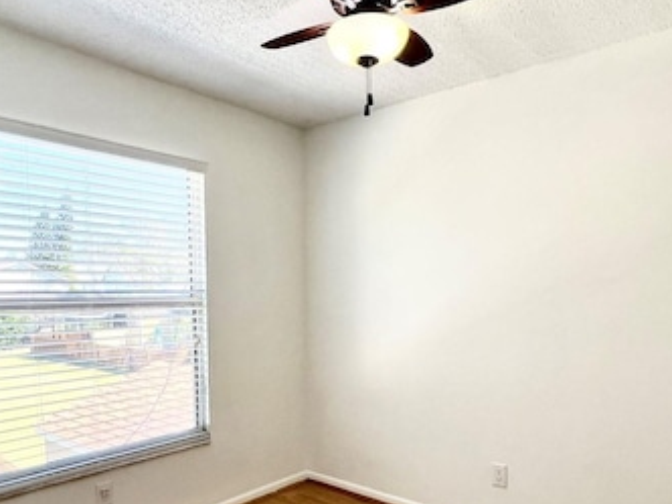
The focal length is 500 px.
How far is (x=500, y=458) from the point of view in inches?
101

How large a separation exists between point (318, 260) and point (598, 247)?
174cm

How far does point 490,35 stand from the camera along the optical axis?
7.86 ft

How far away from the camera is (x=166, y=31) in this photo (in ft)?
7.63

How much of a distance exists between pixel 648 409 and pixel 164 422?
7.99 feet

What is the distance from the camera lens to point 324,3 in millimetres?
2110

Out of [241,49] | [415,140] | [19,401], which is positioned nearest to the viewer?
[19,401]

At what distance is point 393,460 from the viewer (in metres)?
2.97

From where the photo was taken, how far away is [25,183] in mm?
2240

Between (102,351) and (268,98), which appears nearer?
(102,351)

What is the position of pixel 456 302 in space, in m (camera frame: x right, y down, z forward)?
(0.68, 0.31, 2.81)

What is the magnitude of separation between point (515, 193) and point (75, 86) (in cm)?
220

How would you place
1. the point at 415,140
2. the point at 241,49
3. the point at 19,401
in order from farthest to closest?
the point at 415,140 > the point at 241,49 > the point at 19,401

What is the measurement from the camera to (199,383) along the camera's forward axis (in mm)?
2864

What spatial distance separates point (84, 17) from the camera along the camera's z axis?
7.22 ft

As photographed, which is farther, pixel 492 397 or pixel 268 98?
pixel 268 98

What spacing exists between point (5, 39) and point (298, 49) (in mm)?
1242

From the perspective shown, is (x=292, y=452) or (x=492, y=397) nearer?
(x=492, y=397)

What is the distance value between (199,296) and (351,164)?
1.30 meters

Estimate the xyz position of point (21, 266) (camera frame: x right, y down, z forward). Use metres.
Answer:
(-1.37, 0.08, 2.17)

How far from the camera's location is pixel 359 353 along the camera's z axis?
10.5 ft

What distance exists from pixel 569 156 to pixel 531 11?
0.69m

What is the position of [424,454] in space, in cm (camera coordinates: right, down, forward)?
(53, 124, 285)
